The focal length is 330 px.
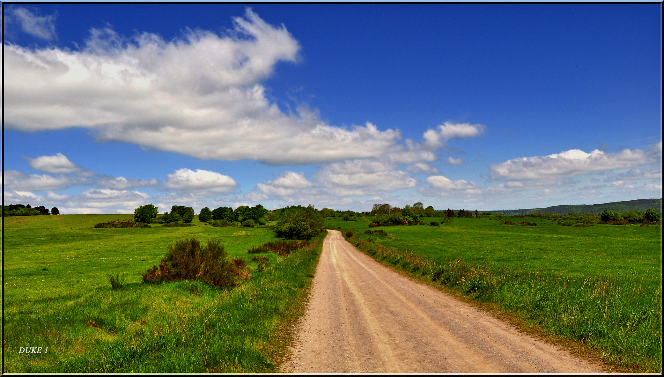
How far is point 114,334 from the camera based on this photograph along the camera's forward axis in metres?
12.4

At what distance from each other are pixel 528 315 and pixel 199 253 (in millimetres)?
19065

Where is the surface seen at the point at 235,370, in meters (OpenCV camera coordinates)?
(-2.11, 3.99, 7.26)

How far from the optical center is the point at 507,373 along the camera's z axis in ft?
23.1

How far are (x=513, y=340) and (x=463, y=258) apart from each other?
3296 centimetres

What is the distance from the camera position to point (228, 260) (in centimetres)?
2395

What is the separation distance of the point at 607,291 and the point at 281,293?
14.8 metres

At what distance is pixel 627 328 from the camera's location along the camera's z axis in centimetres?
887

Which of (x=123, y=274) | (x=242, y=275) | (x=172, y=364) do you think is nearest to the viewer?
(x=172, y=364)

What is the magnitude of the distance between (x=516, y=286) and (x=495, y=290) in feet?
3.05

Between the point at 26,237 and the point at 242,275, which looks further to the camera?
the point at 26,237

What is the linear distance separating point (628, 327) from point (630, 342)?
134 centimetres

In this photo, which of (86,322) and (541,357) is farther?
(86,322)

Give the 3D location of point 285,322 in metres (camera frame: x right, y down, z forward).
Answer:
(-1.69, 4.89, 12.12)

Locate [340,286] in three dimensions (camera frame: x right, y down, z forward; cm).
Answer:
(54, 616, 2083)

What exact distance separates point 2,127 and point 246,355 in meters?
6.77

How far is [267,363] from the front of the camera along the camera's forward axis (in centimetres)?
790

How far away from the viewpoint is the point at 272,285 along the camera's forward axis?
18141 millimetres

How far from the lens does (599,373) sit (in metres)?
6.99

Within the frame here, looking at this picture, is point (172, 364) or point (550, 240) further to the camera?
point (550, 240)

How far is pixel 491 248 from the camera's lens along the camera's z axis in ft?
182

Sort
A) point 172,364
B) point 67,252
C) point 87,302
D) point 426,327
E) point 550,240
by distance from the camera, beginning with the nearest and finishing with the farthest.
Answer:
1. point 172,364
2. point 426,327
3. point 87,302
4. point 67,252
5. point 550,240

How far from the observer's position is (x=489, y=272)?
1888cm
